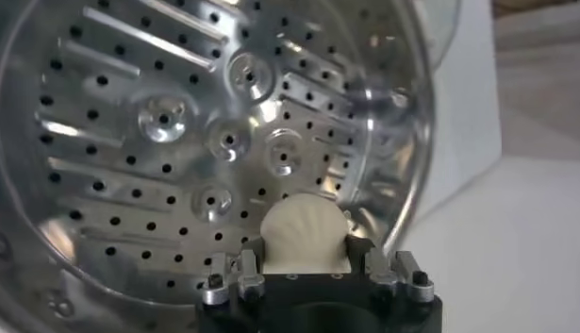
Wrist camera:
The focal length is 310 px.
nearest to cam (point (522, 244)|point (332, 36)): point (332, 36)
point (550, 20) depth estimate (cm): 103
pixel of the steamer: (131, 137)
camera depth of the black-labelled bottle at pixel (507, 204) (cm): not visible
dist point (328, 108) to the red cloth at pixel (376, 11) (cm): can't see any red cloth
